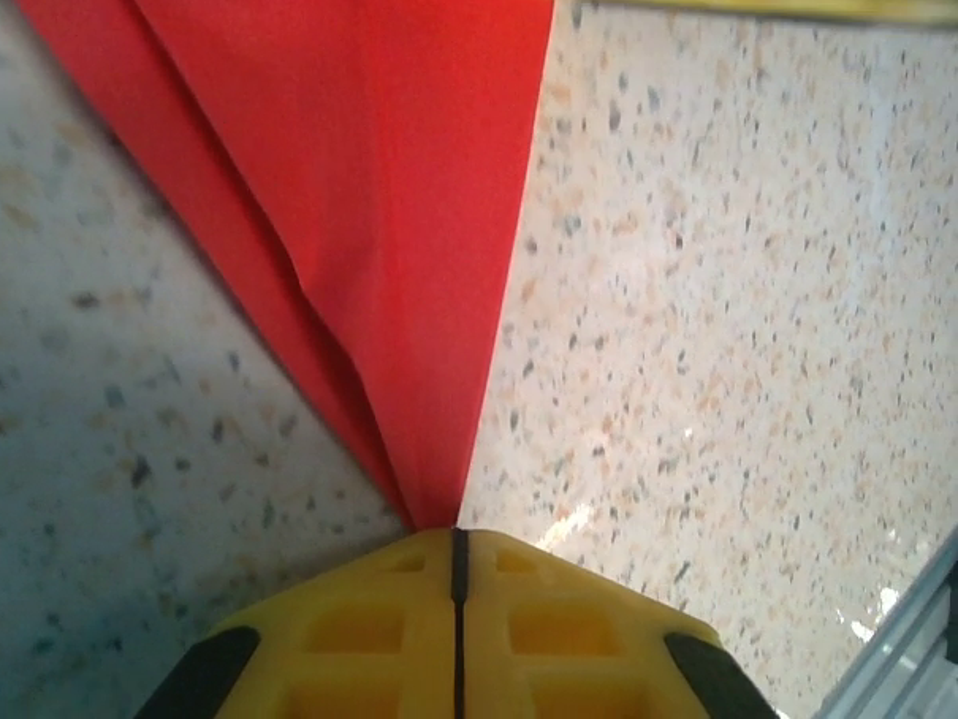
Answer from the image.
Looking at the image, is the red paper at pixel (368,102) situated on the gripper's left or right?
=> left
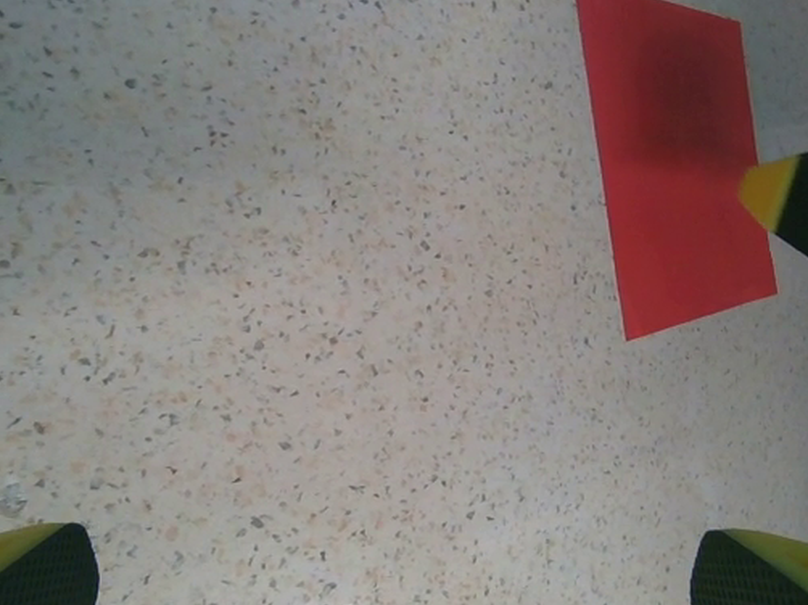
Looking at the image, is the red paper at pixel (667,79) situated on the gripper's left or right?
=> right
